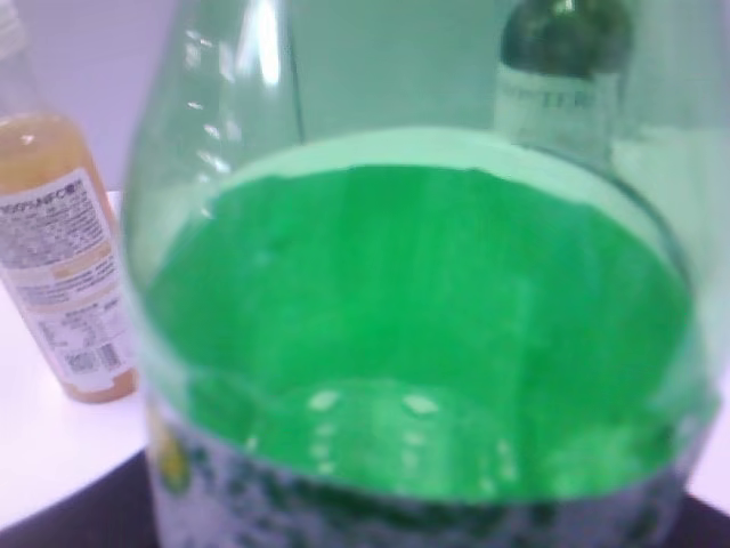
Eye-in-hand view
**What's the camera depth reading for the spot at pixel [90, 211]? Tell me briefly.**
Close to 22.7 cm.

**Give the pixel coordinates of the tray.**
The camera can't see the tray from here.

**What depth does the camera see the orange juice bottle at? Answer in a sentence.**
That's 22.8 cm.

